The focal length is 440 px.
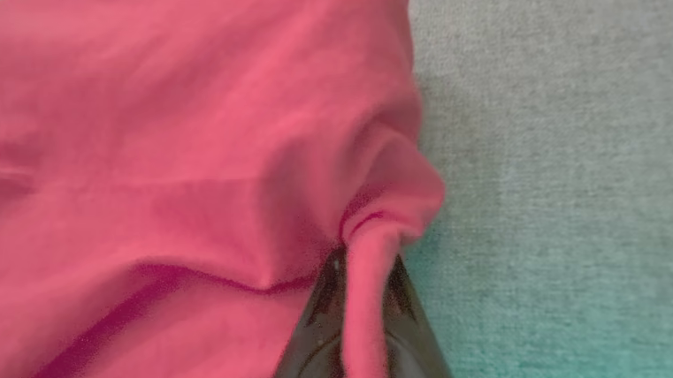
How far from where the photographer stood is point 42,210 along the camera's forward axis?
0.347 feet

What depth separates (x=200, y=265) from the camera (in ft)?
0.30

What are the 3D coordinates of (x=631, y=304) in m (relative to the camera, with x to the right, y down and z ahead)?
(0.066, 0.026, 0.096)

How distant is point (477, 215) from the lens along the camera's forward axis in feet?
0.39

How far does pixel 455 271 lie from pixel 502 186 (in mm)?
28

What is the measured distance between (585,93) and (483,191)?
0.146ft

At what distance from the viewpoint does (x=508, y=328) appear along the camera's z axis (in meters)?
0.10

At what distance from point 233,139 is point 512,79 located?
0.09 meters

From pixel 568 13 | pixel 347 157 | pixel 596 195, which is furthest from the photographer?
pixel 568 13

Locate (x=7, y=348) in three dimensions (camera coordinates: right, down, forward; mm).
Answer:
(-69, 33, 93)

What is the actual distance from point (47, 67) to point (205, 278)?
6.5cm

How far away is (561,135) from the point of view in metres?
0.12

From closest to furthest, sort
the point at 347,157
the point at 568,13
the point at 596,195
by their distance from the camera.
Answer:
the point at 347,157 → the point at 596,195 → the point at 568,13

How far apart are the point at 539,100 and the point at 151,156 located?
10.8cm

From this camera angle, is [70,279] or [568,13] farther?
[568,13]

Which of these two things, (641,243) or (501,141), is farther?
(501,141)

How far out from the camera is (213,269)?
9.2 cm

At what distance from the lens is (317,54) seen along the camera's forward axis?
8.8 centimetres

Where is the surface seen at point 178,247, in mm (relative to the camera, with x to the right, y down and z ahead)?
(-33, 12, 94)

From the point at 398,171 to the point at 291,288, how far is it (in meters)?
0.03

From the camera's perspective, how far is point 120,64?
3.97 inches

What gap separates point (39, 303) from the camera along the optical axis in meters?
0.10

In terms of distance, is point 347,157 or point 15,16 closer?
point 347,157
